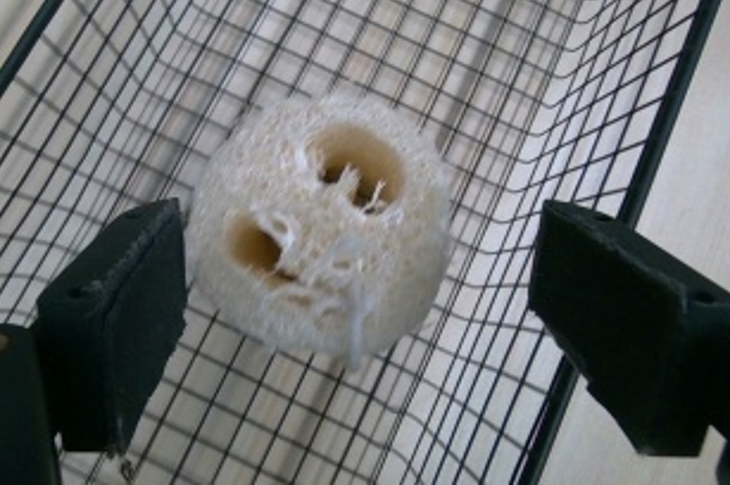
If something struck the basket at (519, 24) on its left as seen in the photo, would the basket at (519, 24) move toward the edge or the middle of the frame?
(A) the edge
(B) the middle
(A)
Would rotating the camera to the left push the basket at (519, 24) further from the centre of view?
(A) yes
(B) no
(A)
